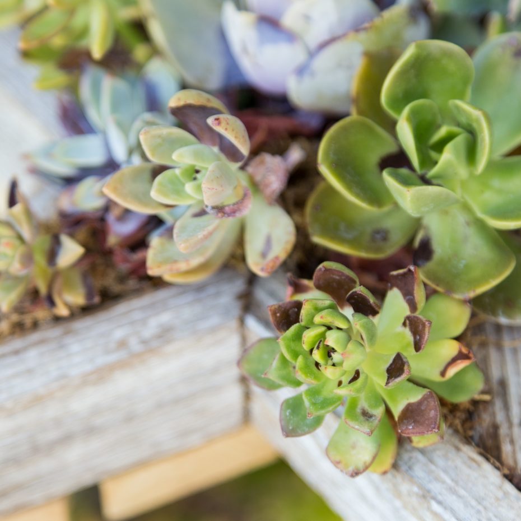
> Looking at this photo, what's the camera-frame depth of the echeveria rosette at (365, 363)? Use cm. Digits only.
27.3
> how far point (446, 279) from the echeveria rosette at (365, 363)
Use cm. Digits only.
3.8
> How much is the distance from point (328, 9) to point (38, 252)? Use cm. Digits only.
13.0
